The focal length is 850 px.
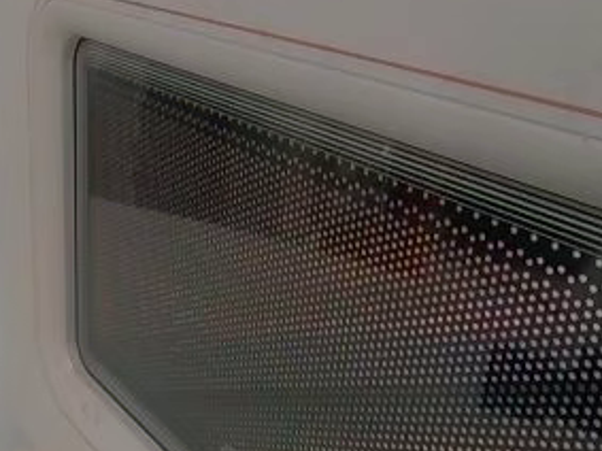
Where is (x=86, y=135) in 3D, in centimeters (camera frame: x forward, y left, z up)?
(27.6, 7.2, 3.0)

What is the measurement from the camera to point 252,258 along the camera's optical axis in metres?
0.22

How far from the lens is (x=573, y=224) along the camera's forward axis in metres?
0.17

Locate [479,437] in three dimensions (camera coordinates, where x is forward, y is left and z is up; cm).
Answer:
(18.5, -3.7, -4.5)

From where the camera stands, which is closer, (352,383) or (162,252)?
(352,383)

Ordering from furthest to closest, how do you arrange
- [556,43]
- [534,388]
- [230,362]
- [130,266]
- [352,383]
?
[130,266] → [230,362] → [352,383] → [534,388] → [556,43]

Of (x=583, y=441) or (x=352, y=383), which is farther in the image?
(x=352, y=383)

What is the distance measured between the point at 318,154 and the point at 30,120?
0.467 ft

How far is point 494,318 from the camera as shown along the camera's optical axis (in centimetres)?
18.0

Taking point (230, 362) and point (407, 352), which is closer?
point (407, 352)

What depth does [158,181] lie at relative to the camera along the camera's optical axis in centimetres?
25.0

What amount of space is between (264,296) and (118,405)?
0.10m

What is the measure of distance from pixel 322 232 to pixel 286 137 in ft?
0.08

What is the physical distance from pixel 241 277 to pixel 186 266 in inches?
1.04

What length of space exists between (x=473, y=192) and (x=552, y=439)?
2.05 inches

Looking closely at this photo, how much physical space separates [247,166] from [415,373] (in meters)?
0.07

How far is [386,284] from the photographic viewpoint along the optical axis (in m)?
0.19

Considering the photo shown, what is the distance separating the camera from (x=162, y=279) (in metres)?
0.26

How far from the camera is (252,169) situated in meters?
0.22

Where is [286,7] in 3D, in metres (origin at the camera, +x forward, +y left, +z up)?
(0.192, 0.004, 0.049)

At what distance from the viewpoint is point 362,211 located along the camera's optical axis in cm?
19.3

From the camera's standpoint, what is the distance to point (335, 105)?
189 mm

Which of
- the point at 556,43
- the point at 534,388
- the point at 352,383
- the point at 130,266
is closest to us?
the point at 556,43
